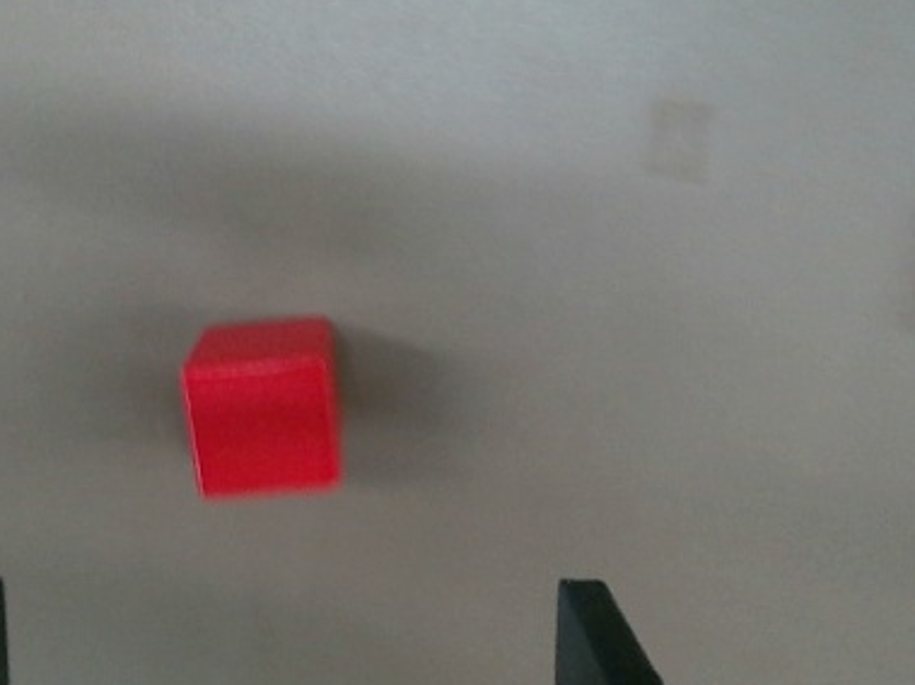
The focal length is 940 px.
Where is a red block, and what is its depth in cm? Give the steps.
Location: (264, 416)
Edge pixels: (255, 324), (267, 490)
Apparent span = sqrt((267 - 255)^2 + (490 - 324)^2) = 166 px
Physical span: about 5.9 cm
Distance from the camera = focal length * physical span / apparent span = 940 * 5.9 / 166 = 33.4 cm
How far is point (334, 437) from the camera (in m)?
0.31
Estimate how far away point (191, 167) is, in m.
0.34
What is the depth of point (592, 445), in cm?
36.3
